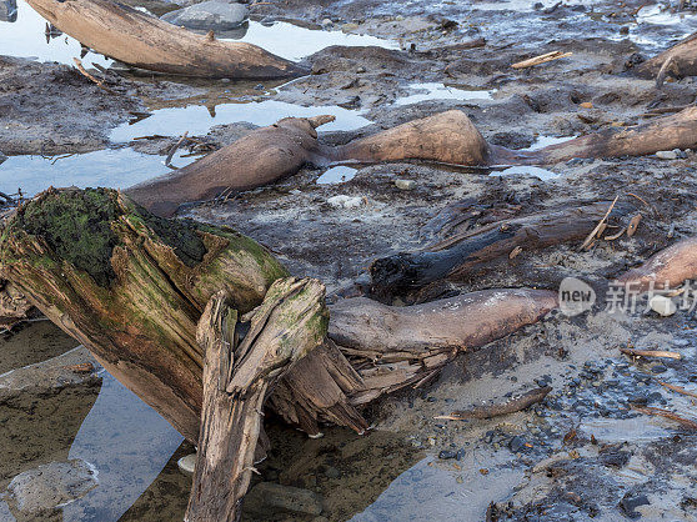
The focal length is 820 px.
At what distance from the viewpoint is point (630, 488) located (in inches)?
140

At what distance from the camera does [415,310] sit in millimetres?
4616

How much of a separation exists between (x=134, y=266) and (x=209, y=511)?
112cm

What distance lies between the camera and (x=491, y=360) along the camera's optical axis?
14.7 feet

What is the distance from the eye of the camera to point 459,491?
3.71m

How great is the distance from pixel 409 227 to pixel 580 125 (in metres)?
2.80

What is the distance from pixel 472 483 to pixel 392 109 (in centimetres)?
554

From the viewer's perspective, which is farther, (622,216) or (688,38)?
(688,38)

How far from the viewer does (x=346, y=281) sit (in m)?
5.40

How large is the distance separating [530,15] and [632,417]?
876 centimetres

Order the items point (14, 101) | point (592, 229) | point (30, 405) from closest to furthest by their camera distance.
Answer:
1. point (30, 405)
2. point (592, 229)
3. point (14, 101)

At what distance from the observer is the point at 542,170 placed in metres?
7.17

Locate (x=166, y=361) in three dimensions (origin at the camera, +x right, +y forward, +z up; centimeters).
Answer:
(-85, 381, -47)

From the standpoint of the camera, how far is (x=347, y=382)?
13.4ft

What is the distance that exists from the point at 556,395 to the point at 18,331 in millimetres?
3327

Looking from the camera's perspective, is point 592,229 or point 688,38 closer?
point 592,229

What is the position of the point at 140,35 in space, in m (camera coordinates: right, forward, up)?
(-2.52, 10.06, 2.72)

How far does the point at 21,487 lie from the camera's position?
3825mm

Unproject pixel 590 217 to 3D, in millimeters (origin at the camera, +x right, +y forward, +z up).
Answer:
(1662, 5716, 294)

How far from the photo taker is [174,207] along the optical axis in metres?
6.56

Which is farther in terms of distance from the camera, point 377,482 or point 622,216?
point 622,216

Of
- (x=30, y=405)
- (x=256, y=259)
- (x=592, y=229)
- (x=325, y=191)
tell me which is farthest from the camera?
(x=325, y=191)

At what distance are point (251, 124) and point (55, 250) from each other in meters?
5.10
